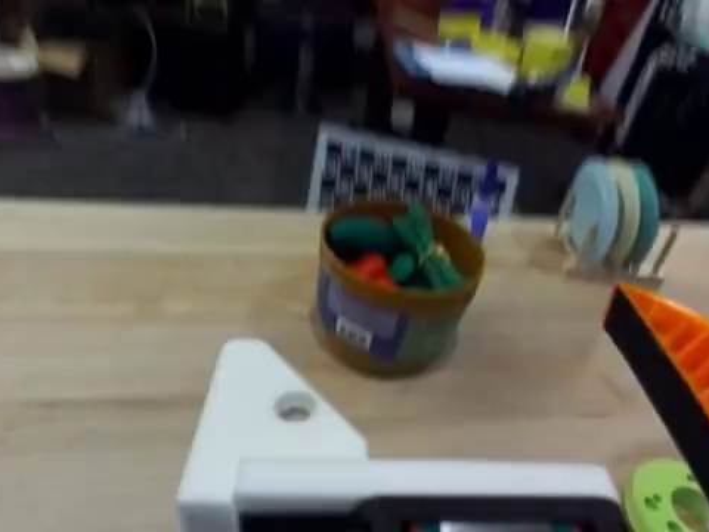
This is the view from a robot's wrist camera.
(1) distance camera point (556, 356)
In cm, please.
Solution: about 51.3cm
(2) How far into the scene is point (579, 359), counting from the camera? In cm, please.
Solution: about 51.6cm
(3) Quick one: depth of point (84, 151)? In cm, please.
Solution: about 267.6cm
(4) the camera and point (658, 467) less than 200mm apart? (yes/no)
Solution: no
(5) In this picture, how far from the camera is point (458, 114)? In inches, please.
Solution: about 61.7in
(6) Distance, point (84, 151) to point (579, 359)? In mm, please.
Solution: about 2733mm
